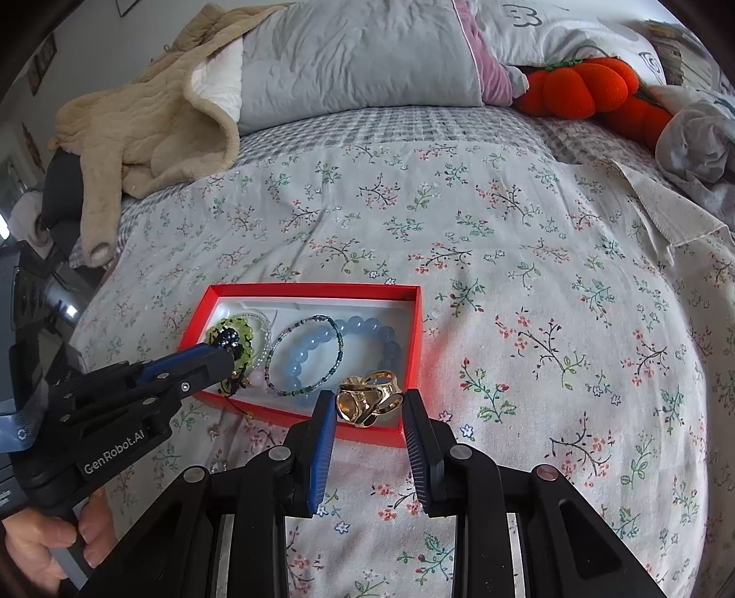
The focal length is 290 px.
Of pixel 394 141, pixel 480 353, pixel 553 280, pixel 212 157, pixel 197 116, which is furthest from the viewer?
pixel 197 116

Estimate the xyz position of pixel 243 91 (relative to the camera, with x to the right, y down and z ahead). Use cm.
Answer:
(-31.0, -53.0, 54.4)

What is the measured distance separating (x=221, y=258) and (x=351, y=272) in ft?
0.687

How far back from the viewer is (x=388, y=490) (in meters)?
0.153

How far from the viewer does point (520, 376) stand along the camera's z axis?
18.2cm

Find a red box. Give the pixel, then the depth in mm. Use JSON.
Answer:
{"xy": [313, 288], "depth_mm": 202}

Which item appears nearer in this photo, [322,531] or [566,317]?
[322,531]

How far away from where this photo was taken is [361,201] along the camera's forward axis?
0.365m

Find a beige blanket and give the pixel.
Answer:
(148, 116)

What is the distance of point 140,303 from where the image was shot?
0.334 m

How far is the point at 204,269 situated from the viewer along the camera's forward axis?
13.79 inches

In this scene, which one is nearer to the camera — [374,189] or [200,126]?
[374,189]

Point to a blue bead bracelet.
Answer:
[298, 356]

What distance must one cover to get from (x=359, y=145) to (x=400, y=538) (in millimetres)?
450

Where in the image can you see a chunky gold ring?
(369, 396)

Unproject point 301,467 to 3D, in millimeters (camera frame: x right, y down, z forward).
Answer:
(-18, 46, 69)

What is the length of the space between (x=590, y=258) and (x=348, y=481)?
30.3 cm

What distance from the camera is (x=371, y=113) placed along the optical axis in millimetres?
551

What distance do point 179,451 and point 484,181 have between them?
446 mm

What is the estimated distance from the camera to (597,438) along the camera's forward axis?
0.135 meters

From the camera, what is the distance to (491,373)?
0.188m
